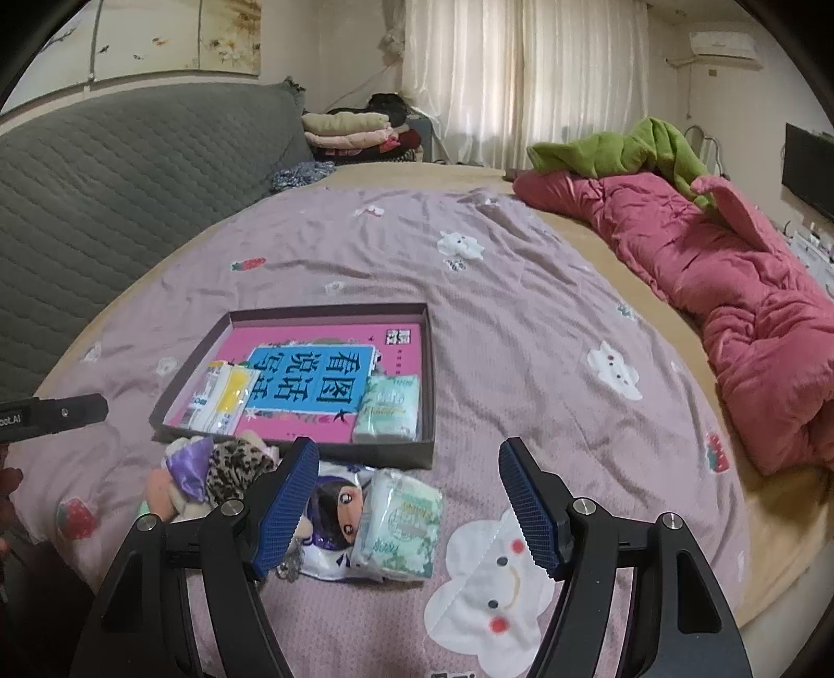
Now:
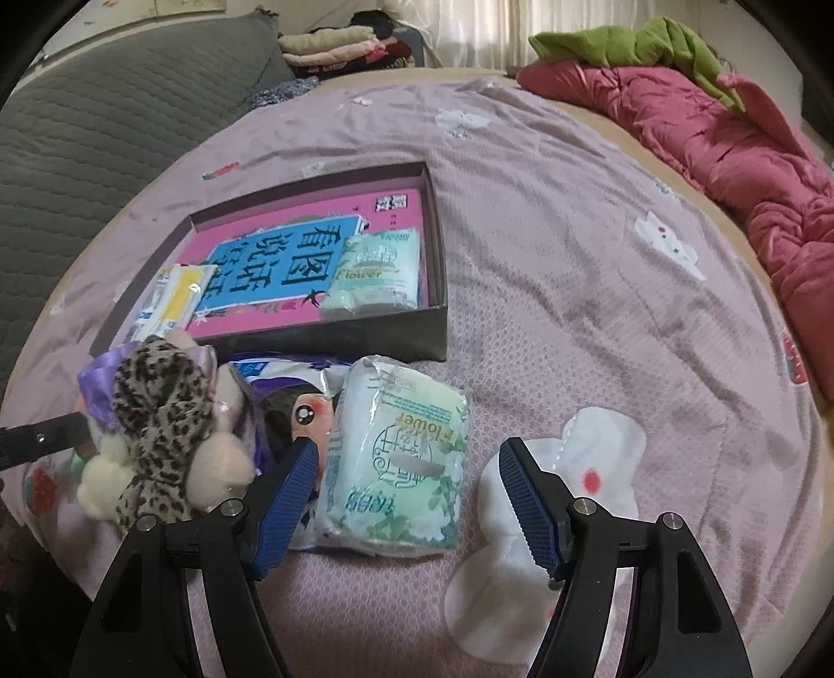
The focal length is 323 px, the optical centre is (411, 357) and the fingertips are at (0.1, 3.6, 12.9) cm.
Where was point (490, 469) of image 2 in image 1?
[455, 537]
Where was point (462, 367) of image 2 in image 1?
[441, 475]
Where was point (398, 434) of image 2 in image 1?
[402, 513]
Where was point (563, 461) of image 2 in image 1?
[501, 533]
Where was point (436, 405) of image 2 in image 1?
[424, 498]
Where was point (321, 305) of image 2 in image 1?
[352, 428]
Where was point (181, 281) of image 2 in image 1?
[231, 379]
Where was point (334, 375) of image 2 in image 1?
[363, 476]
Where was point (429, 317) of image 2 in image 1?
[423, 445]
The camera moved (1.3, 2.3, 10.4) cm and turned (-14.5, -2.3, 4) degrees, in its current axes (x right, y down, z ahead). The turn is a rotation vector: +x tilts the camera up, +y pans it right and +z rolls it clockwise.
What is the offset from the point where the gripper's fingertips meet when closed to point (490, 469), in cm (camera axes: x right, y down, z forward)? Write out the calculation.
Same point in image 1: (455, 537)
Lens distortion: too large to triangulate
Estimated depth ≈ 14.0 cm
Right of the camera ≈ 3.7 cm
Down from the camera ≈ 5.2 cm
Offset = (right, down, depth) - fingertips = (3.7, 5.2, 14.0) - (0.1, 3.6, 12.9) = (3.6, 1.6, 1.1) cm
Would the fingertips close on that exact spot? maybe
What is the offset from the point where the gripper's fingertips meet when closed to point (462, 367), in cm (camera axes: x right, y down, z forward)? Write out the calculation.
Same point in image 1: (441, 475)
Lens distortion: too large to triangulate
Estimated depth ≈ 17.0 cm
Right of the camera = (x - centre x) * depth / focal length = (462 - 411) * 17.0 / 323 = 2.7 cm
Down from the camera = (y - centre y) * depth / focal length = (367 - 357) * 17.0 / 323 = 0.5 cm
Offset = (right, down, depth) - fingertips = (2.7, 0.5, 17.0) - (0.1, 3.6, 12.9) = (2.6, -3.1, 4.1) cm
Would the fingertips close on that exact spot? no
